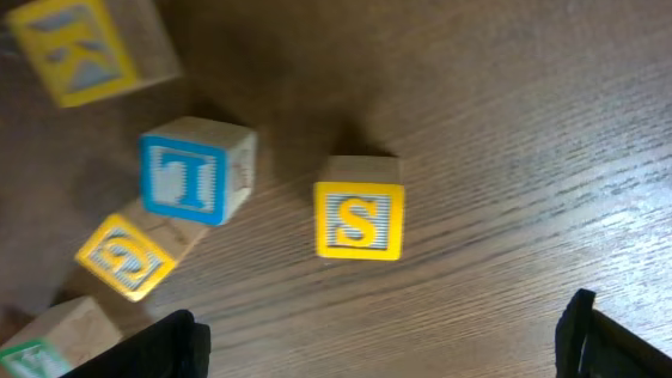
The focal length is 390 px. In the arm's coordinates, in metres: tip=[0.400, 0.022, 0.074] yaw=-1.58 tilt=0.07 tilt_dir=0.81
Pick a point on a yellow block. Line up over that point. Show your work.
Yellow block: pixel (359, 207)
Spot straight below the gripper: (370, 234)
Offset right in the image ≈ -0.004 m
Offset up in the image ≈ 0.011 m
Image right, in the arm's axes = (cos(yaw), sin(yaw)) = (cos(-1.58), sin(-1.58)) = (-0.009, -1.000)
Image up, in the arm's axes = (-sin(yaw), cos(yaw)) = (1.000, -0.009)
Move = offset right × image right + offset up × image up = -0.004 × (-0.009, -1.000) + 0.011 × (1.000, -0.009) = (0.011, 0.004) m
Goal = tip + move = (0.400, 0.022) + (0.011, 0.004) = (0.411, 0.026) m
Distance to move = √(0.011² + 0.004²) = 0.012 m
Lined up to begin with (within 0.02 m)? 0.012 < 0.02, so yes
